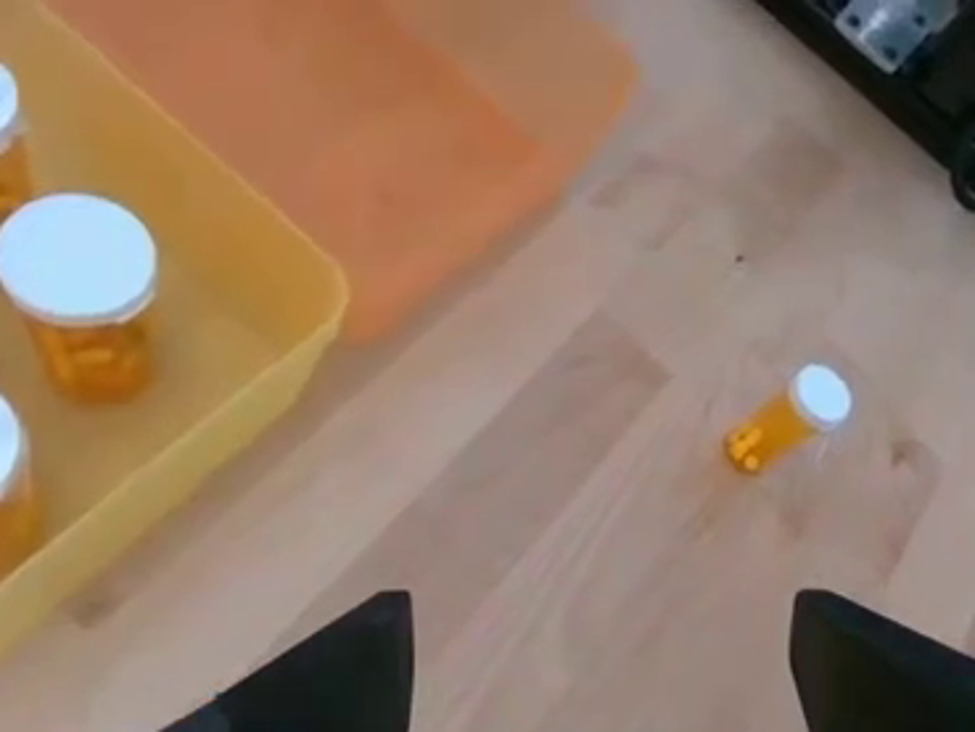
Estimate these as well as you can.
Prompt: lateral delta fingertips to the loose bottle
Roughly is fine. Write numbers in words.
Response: four inches to the right

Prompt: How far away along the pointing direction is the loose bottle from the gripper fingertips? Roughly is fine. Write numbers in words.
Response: ten inches

